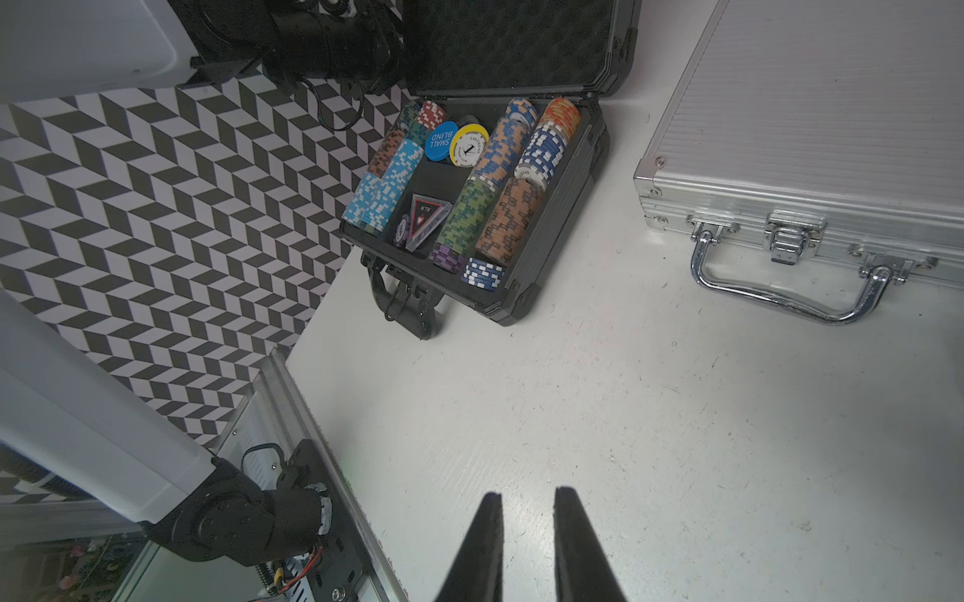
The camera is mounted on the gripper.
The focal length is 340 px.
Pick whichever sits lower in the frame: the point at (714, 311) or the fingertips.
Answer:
the fingertips
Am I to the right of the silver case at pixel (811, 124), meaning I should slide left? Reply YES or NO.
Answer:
NO
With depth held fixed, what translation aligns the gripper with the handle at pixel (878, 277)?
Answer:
0.219 m to the right, 0.016 m up
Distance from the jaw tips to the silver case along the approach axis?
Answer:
0.163 m
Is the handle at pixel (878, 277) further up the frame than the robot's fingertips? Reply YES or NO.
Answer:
YES
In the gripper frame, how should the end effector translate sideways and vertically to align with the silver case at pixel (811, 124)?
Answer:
0.183 m to the right, 0.090 m up
